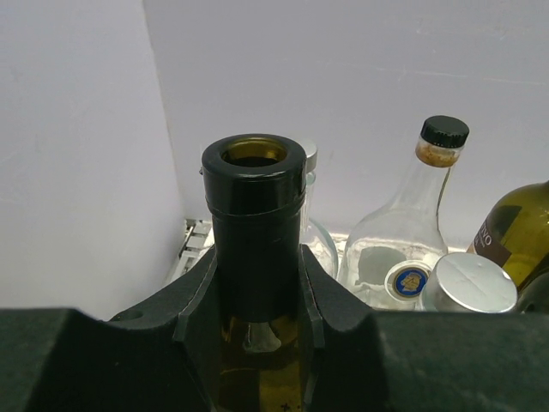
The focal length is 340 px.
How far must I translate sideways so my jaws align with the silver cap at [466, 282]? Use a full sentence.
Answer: With respect to the gripper tips, the lateral displacement of the silver cap at [466, 282] is 8.8 centimetres right.
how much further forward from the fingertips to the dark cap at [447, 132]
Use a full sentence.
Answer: Moving straight along its axis, the tool tip reaches the level of the dark cap at [447, 132] after 9.2 centimetres.
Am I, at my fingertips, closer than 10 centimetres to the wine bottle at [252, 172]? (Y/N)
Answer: Y.
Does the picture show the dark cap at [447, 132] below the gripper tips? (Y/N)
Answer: N.
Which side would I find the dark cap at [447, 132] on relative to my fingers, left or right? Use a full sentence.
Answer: For alignment with the dark cap at [447, 132], the direction of travel is right.
